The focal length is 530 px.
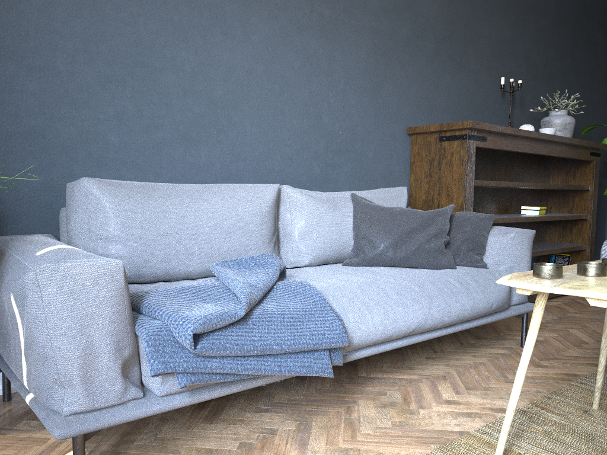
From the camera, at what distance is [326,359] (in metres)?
1.56

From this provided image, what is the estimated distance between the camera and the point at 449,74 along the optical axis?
3527mm

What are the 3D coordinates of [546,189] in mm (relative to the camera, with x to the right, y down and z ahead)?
(2051, -388, 4431)

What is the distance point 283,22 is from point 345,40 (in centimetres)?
44

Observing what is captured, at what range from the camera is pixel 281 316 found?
1.56 meters

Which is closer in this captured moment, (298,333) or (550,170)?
(298,333)

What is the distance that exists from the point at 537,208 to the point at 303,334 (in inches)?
117

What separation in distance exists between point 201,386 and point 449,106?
9.20ft

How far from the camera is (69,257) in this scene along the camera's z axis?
51.0 inches

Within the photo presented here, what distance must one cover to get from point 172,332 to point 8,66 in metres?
1.24

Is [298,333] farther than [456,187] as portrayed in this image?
No

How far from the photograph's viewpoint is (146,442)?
158 centimetres

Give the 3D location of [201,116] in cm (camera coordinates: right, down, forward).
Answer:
(-46, -54, 238)

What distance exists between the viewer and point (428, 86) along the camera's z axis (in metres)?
3.40

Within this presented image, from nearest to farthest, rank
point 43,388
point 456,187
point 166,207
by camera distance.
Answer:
point 43,388
point 166,207
point 456,187

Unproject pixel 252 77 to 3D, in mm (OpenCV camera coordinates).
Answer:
(-247, -763, 2536)

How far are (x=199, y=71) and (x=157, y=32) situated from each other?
24 centimetres

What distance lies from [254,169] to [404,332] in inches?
44.8

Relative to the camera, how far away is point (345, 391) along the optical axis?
79.0 inches

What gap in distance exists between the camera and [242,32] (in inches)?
97.7

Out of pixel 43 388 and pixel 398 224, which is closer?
pixel 43 388

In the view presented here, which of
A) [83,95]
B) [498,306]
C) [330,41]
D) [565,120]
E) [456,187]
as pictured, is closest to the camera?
[83,95]

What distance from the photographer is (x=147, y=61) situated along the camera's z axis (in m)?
2.20
